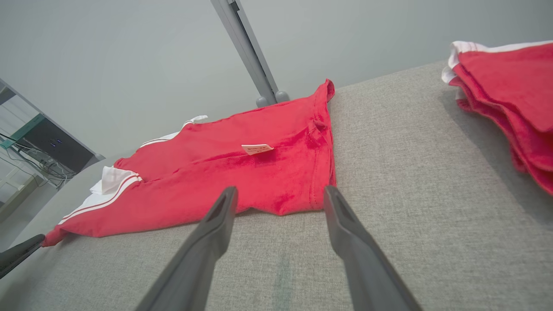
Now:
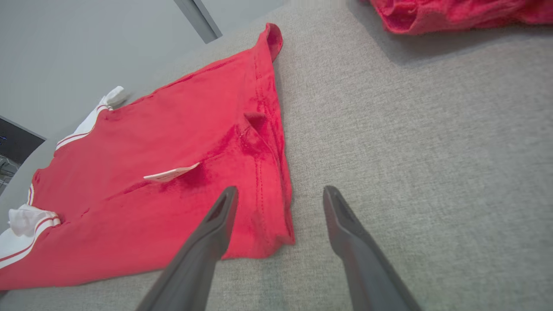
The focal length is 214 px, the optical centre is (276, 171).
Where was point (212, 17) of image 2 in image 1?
[271, 73]
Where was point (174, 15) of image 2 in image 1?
[237, 67]
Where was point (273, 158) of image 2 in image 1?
moved
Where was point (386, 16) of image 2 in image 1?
[535, 166]
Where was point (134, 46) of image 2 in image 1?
[194, 88]
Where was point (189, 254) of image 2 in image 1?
on the gripper
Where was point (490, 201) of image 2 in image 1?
out of view
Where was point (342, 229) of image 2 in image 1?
on the gripper
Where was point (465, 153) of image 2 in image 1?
out of view
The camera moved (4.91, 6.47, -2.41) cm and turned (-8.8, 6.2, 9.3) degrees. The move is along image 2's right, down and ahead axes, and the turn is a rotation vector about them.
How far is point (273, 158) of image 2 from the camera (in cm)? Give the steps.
Match in image 1: it moved, so can't triangulate
Depth by eye ≈ 14.3 cm
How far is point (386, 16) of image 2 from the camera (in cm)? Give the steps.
Match in image 1: (535, 166)
Lens distortion: too large to triangulate
Depth by eye ≈ 14.3 cm
